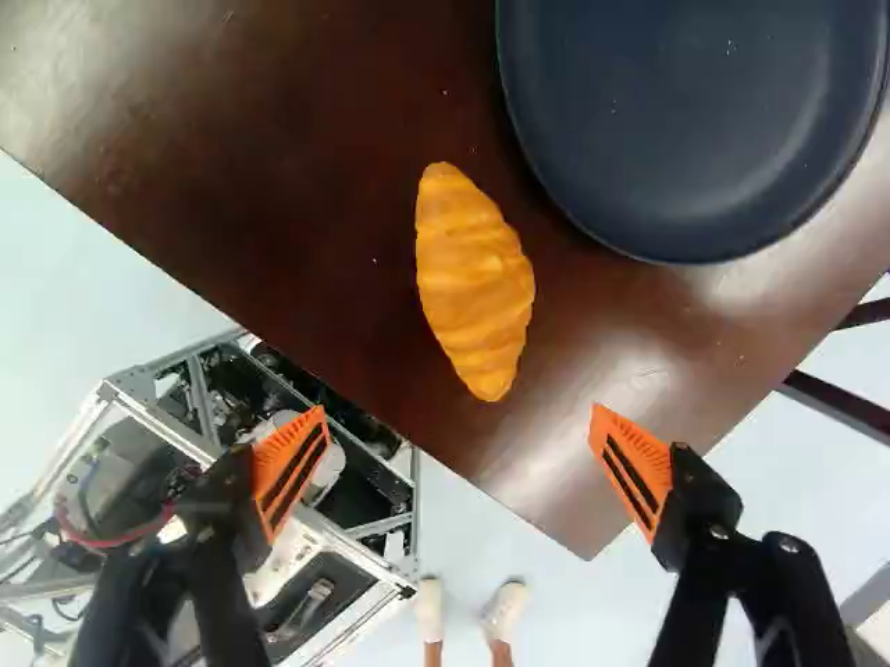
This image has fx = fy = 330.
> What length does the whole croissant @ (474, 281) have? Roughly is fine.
It's about 13 cm long.
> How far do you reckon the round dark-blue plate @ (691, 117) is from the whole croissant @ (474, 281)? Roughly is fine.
Somewhere around 18 cm.
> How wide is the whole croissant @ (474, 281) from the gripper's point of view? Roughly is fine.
It measures about 7 cm.
